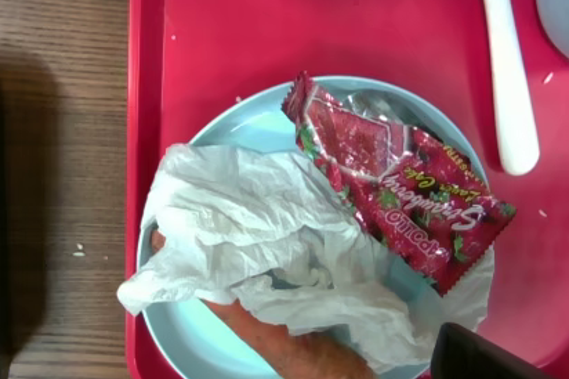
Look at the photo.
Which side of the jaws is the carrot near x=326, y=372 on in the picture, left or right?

Right.

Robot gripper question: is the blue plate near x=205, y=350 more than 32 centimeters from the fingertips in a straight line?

No.

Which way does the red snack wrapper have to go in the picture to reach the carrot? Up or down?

Down.

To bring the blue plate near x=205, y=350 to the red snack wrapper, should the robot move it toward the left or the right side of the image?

Right.

